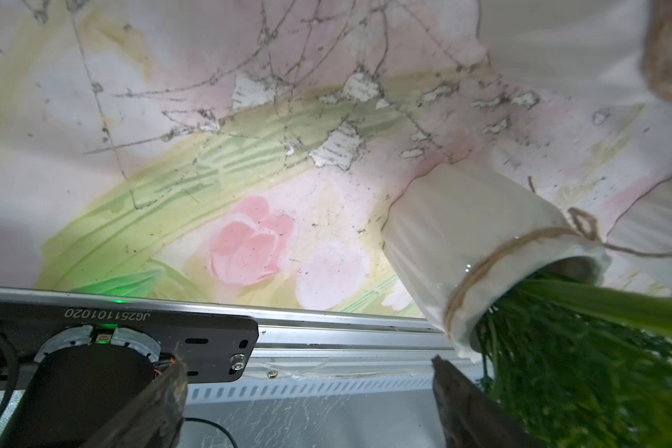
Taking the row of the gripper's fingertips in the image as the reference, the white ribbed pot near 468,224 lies above it.
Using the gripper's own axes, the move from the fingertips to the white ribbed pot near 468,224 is 8.0 cm to the right, 3.0 cm up and 5.8 cm forward.
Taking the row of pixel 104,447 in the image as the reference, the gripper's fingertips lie above it.
